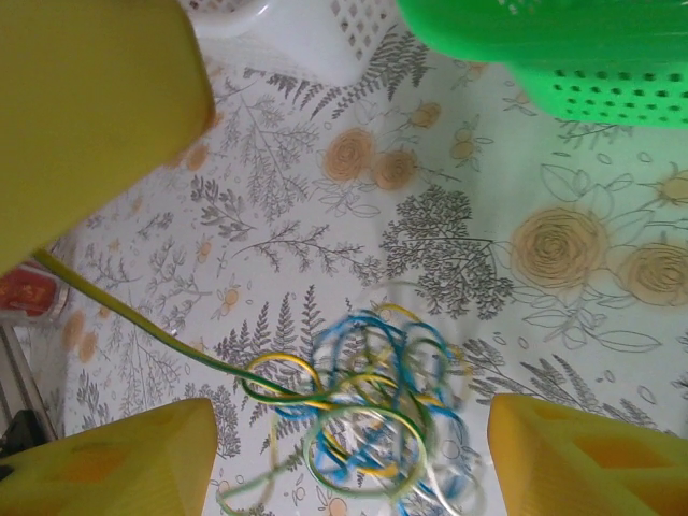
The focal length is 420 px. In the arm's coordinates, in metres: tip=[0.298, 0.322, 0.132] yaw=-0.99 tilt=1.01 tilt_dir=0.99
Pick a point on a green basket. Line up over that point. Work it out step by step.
Green basket: pixel (591, 59)
Going straight down, the gripper lands at: (492, 435)
Offset right in the picture ≈ 0.068 m
Offset up in the picture ≈ 0.091 m
Picture right, in the arm's axes = (cos(yaw), sin(yaw)) = (cos(-0.99), sin(-0.99)) = (0.549, -0.836)
Picture up, in the arm's axes = (-sin(yaw), cos(yaw)) = (0.836, 0.549)
Move = offset right * picture right + offset up * picture up = 0.068 * (0.549, -0.836) + 0.091 * (0.836, 0.549) = (0.113, -0.007) m
New position = tip + move = (0.298, 0.322) + (0.113, -0.007) = (0.411, 0.315) m
Distance to move = sqrt(0.113^2 + (-0.007)^2) = 0.113 m
Lined up before moving (within 0.02 m)? 0.113 >= 0.02, so no
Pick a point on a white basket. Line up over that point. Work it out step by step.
White basket: pixel (314, 40)
Going straight down, the gripper lands at: (492, 435)
Offset right in the picture ≈ -0.050 m
Offset up in the picture ≈ 0.212 m
Picture right, in the arm's axes = (cos(yaw), sin(yaw)) = (cos(-0.99), sin(-0.99)) = (0.549, -0.836)
Picture up, in the arm's axes = (-sin(yaw), cos(yaw)) = (0.836, 0.549)
Move = offset right * picture right + offset up * picture up = -0.050 * (0.549, -0.836) + 0.212 * (0.836, 0.549) = (0.150, 0.158) m
New position = tip + move = (0.298, 0.322) + (0.150, 0.158) = (0.448, 0.480) m
Distance to move = sqrt(0.150^2 + 0.158^2) = 0.218 m
Lined up before moving (within 0.02 m)? 0.218 >= 0.02, so no
